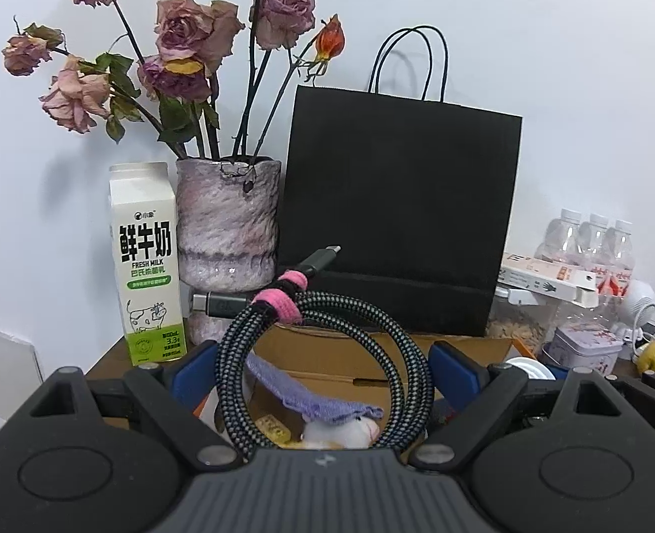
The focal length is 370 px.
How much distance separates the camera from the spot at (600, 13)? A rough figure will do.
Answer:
~0.37 meters
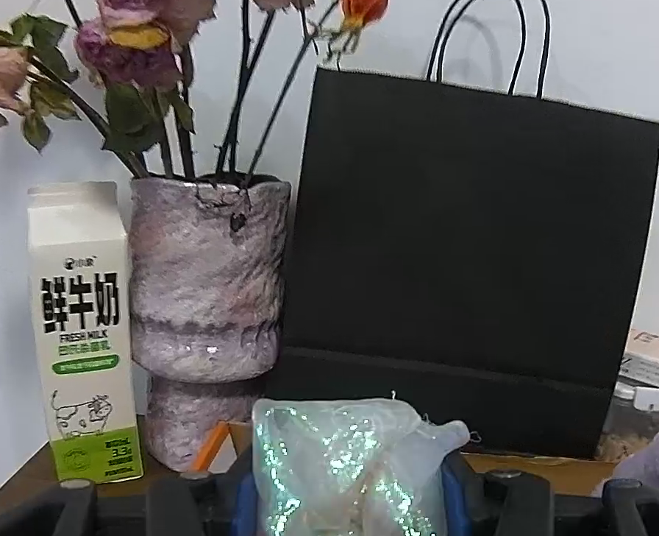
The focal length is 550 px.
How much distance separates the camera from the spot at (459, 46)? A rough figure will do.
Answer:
~0.45 meters
